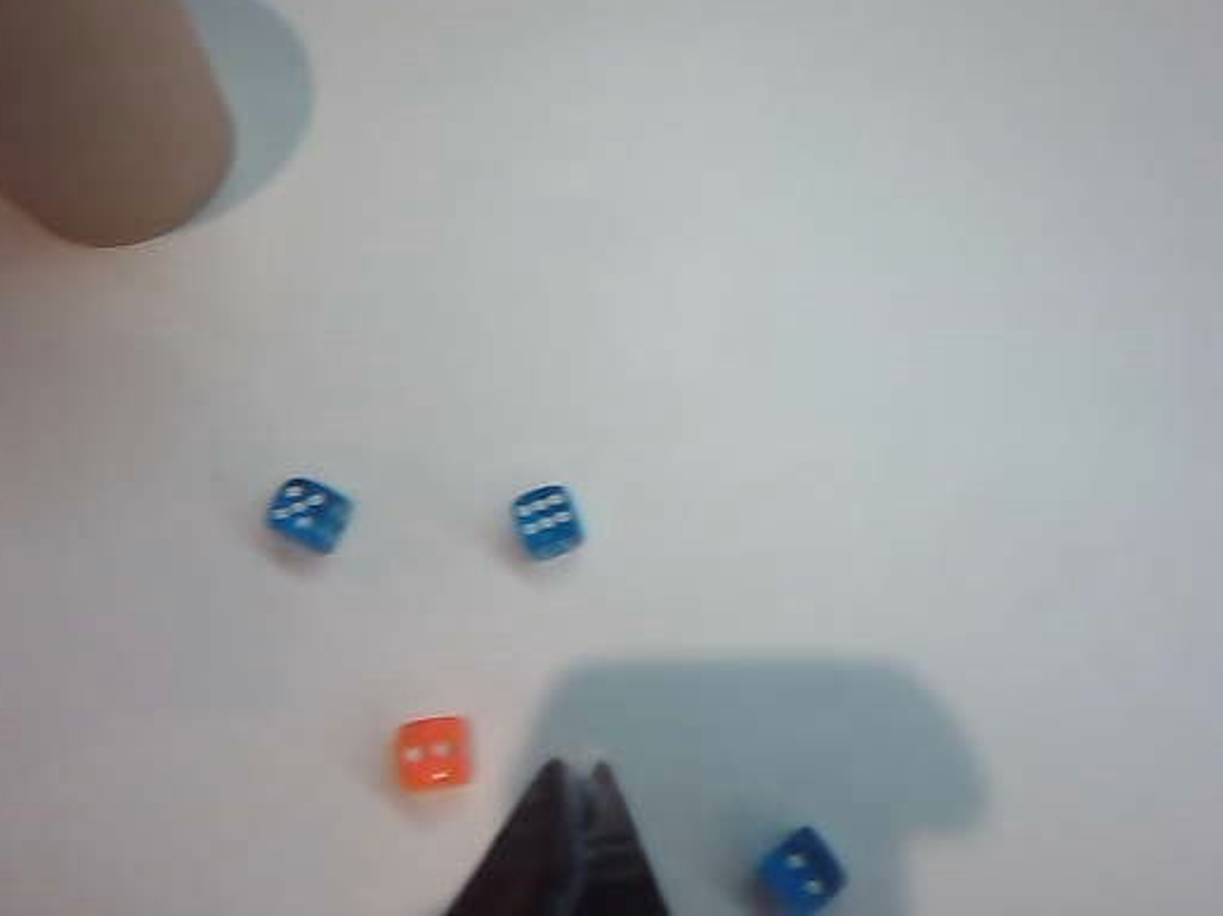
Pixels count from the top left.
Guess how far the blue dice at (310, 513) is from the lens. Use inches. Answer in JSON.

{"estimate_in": 8.5}

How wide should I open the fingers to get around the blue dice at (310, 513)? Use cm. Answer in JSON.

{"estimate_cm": 1.5}

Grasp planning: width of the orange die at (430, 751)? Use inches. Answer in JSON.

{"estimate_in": 0.5}

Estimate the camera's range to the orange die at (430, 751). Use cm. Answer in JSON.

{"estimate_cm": 19.6}

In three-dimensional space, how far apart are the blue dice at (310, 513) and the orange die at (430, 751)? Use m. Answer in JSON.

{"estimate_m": 0.053}

